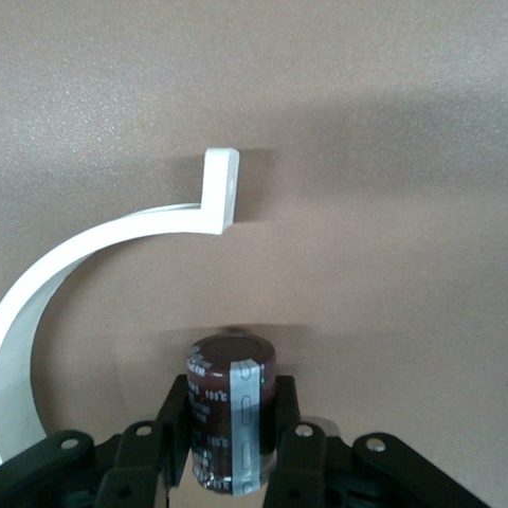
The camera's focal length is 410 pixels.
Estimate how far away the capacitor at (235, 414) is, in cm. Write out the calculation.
Physical size ≈ 2.7 cm
Edge pixels: (191, 414), (272, 414)
Size in the image = 272 − 191 = 81 px
Depth = focal length × physical size / size in the image = 410 × 2.7 / 81 = 13.7 cm
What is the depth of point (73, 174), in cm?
14.5
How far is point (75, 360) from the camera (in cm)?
16.6
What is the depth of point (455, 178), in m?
0.140
